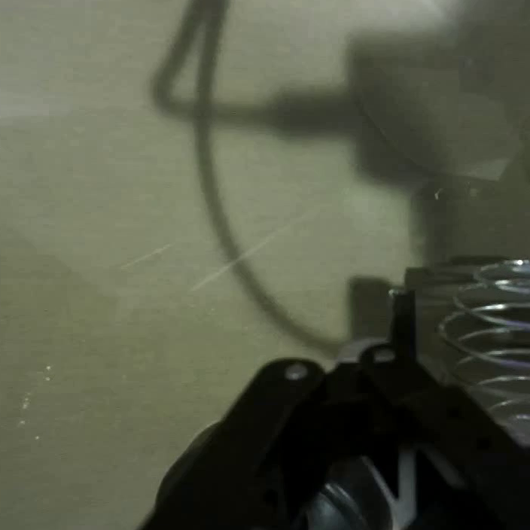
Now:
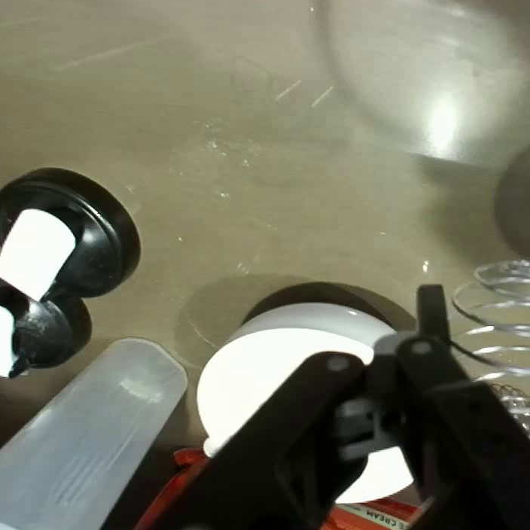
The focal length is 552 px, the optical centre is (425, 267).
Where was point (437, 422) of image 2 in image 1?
on the gripper
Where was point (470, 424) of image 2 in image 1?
on the gripper
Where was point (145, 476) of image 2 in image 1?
out of view
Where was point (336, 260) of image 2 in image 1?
out of view
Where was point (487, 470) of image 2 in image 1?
on the gripper
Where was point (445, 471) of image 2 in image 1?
on the gripper
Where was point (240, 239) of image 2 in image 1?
out of view
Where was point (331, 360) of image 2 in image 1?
on the gripper
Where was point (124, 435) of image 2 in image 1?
out of view
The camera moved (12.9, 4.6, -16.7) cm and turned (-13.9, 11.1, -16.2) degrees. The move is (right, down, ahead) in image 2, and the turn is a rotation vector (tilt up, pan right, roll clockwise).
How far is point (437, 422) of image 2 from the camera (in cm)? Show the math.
Match in image 1: it moves with the camera, so can't triangulate
Estimated depth ~ 9.6 cm
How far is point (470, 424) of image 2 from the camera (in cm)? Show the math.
Match in image 1: it moves with the camera, so can't triangulate
Estimated depth ~ 9.2 cm
